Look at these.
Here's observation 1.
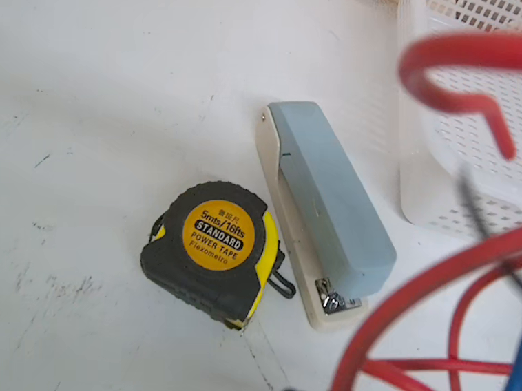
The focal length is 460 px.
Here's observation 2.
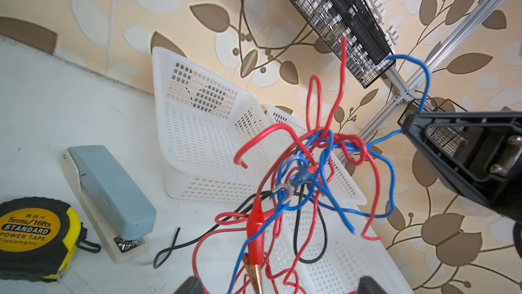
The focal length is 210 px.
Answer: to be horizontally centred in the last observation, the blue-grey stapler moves right.
